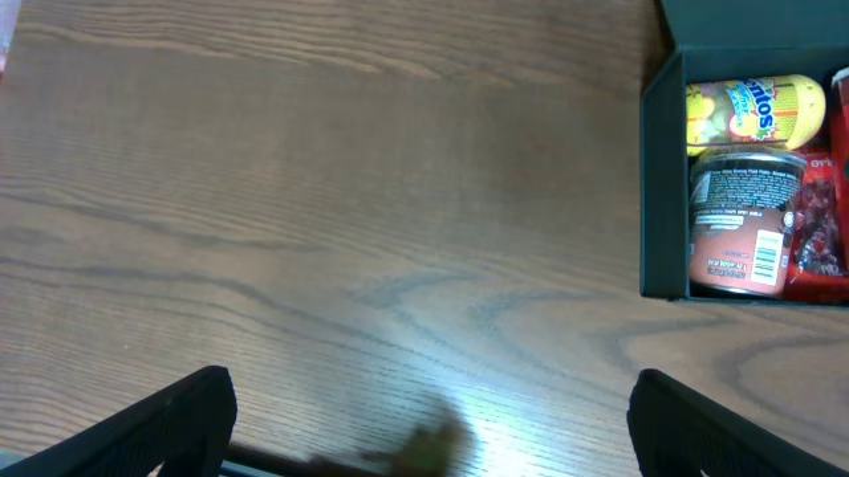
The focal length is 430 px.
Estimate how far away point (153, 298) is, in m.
0.44
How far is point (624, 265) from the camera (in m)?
0.38
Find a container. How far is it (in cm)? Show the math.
Pixel: (747, 180)
Opposite edges: (728, 290), (751, 151)
Size in pixels = sqrt((751 - 728)^2 + (290 - 151)^2) = 141 px
True size ≈ 10.0 cm
Depth = focal length * true size / size in pixels = 430 * 10.0 / 141 = 30.5 cm
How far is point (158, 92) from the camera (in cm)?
46.3
